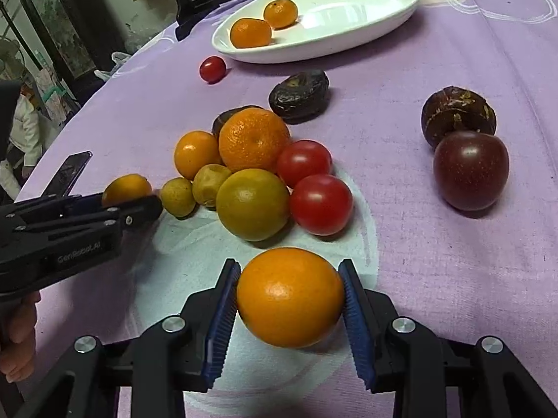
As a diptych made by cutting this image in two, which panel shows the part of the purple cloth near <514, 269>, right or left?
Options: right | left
right

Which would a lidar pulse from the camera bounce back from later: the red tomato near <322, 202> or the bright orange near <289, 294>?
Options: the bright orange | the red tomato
the red tomato

